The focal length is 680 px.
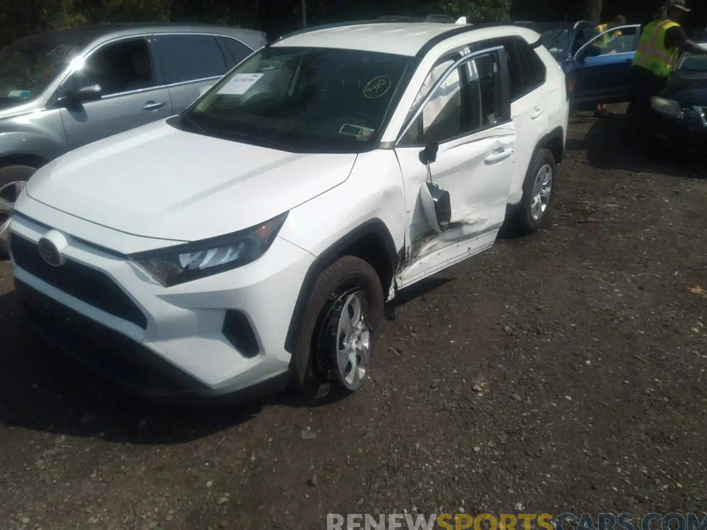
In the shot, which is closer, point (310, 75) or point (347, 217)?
point (347, 217)

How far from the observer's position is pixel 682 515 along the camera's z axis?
3.12 meters

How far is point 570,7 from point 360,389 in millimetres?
20765

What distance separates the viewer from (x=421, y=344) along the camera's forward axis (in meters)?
4.43

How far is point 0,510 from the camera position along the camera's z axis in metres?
2.98

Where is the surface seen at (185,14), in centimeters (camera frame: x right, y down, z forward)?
(-396, -589, 1599)

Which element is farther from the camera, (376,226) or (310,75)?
(310,75)

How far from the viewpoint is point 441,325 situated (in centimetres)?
466

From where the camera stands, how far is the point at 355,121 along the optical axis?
400cm

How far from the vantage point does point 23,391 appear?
12.4ft

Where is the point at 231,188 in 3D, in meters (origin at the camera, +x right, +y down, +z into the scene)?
(-0.60, -0.38, 3.35)

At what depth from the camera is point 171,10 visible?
1589 cm

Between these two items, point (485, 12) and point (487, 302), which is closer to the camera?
point (487, 302)

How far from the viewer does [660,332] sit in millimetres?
4638

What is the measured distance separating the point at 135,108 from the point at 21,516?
4035mm

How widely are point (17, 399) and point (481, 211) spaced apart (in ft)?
10.1

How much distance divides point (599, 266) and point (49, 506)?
4.40 m

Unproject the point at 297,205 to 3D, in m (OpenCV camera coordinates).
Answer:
(-0.27, -0.28, 3.26)

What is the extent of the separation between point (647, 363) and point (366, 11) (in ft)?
45.4

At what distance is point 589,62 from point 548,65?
523cm

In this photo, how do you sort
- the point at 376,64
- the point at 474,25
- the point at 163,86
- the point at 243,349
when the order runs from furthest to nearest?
1. the point at 163,86
2. the point at 474,25
3. the point at 376,64
4. the point at 243,349

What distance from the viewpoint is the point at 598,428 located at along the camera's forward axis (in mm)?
3661

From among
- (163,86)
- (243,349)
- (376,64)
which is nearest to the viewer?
(243,349)
